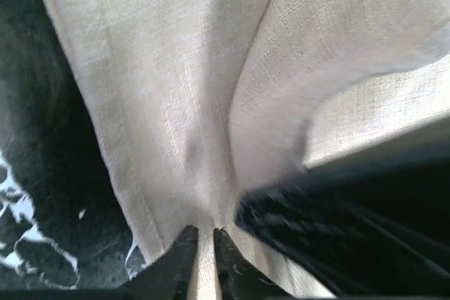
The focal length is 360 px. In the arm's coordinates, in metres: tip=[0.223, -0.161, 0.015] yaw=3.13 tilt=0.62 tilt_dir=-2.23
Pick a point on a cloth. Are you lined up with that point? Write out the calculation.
Cloth: at (214, 74)
Spot straight below the gripper: (202, 230)
Offset right in the image ≈ 0.004 m
Offset up in the image ≈ 0.064 m
Image right, in the arm's axes = (cos(yaw), sin(yaw)) = (cos(3.13), sin(3.13)) = (-1.000, 0.012)
Image up, in the arm's axes = (-sin(yaw), cos(yaw)) = (-0.012, -1.000)
Move = offset right × image right + offset up × image up = 0.004 × (-1.000, 0.012) + 0.064 × (-0.012, -1.000) = (-0.005, -0.064) m
Target = tip + move = (0.223, -0.161) + (-0.005, -0.064) = (0.218, -0.225) m
Distance to move = √((-0.005)² + (-0.064)²) = 0.064 m
Lined up (within 0.02 m)? 0.064 ≥ 0.02, so no
